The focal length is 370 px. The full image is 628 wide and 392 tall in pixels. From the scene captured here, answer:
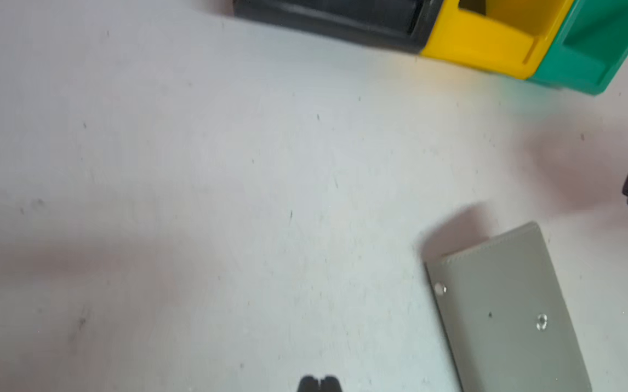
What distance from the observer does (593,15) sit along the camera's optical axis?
345 mm

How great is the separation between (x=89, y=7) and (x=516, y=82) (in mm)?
332

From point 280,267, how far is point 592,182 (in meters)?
0.341

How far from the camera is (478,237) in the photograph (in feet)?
0.834

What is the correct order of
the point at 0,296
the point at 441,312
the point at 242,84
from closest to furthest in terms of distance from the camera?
the point at 0,296 → the point at 242,84 → the point at 441,312

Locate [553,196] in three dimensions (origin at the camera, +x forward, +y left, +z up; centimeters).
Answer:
(31.6, -20.7, 0.0)

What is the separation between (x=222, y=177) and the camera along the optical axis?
0.174 meters

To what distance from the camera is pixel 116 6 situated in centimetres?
16.9

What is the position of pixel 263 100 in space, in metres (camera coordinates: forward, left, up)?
(0.195, 0.027, 0.048)

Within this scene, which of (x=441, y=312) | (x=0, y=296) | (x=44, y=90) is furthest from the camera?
(x=441, y=312)

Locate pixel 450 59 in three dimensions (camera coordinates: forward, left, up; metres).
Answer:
(0.244, -0.091, 0.085)

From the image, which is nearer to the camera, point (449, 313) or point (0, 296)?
point (0, 296)

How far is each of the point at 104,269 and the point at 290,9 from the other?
136mm

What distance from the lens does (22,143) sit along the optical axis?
0.455 feet

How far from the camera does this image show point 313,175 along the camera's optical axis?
0.652 feet

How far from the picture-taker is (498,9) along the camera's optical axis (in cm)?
29.6

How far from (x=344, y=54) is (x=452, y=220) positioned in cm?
12.4

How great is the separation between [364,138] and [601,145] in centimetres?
31.9

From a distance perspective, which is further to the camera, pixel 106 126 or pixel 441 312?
pixel 441 312

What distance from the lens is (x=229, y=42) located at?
0.193 m

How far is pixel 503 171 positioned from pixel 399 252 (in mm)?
133

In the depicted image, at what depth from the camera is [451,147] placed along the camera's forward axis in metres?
0.263

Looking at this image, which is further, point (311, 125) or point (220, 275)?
point (311, 125)
